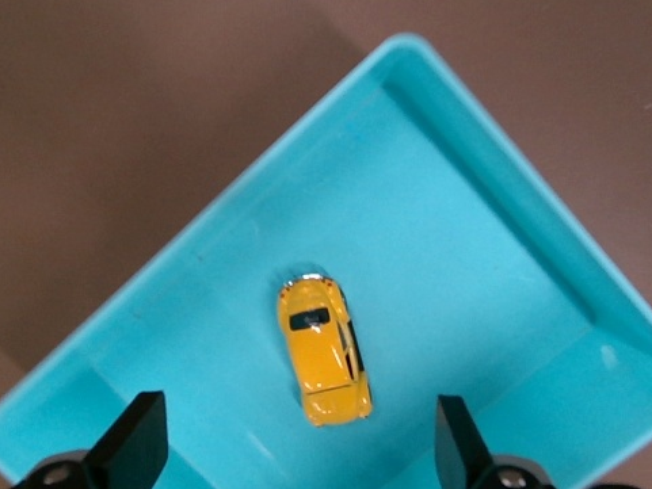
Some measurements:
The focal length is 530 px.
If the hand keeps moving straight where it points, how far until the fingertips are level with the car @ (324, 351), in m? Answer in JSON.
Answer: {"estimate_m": 0.168}
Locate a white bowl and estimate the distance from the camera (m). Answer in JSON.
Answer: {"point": null, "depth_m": null}
